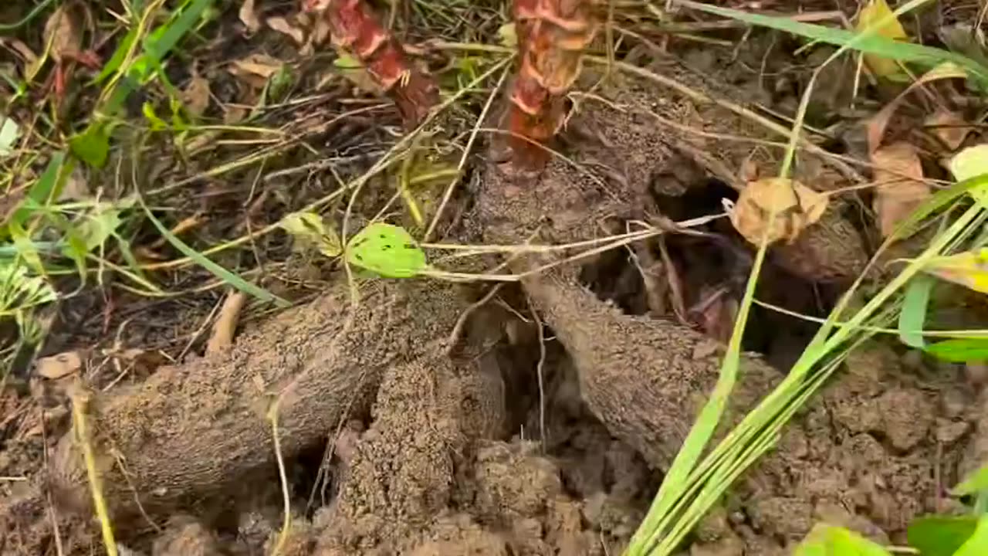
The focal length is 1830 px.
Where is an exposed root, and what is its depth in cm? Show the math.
Location: (235, 398)
Opposite edges: (57, 500), (455, 295)
Apparent size = sqrt((455 - 57)**2 + (500 - 295)**2) = 448 px
Actual size ~ 24.5 cm
Distance from the camera = focal length * actual size / apparent size = 1830 * 24.5 / 448 = 100.1 cm
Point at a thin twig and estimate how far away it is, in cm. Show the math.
Location: (465, 154)
Opposite edges: (426, 239), (507, 66)
Apparent size = sqrt((507 - 426)**2 + (239 - 66)**2) = 191 px
Actual size ~ 10.9 cm
Distance from the camera = focal length * actual size / apparent size = 1830 * 10.9 / 191 = 104.4 cm
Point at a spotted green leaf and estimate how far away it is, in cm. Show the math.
Location: (387, 252)
Opposite edges: (348, 242), (425, 261)
Apparent size = sqrt((425 - 348)**2 + (261 - 242)**2) = 79 px
Actual size ~ 4.3 cm
Distance from the camera = focal length * actual size / apparent size = 1830 * 4.3 / 79 = 99.6 cm
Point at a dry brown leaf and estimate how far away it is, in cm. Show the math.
Location: (779, 203)
Opposite edges: (731, 217), (827, 201)
Apparent size = sqrt((827 - 731)**2 + (217 - 201)**2) = 97 px
Actual size ~ 5.1 cm
Distance from the camera = focal length * actual size / apparent size = 1830 * 5.1 / 97 = 96.2 cm
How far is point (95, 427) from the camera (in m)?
0.99
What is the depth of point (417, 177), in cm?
104.6
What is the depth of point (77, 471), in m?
0.98
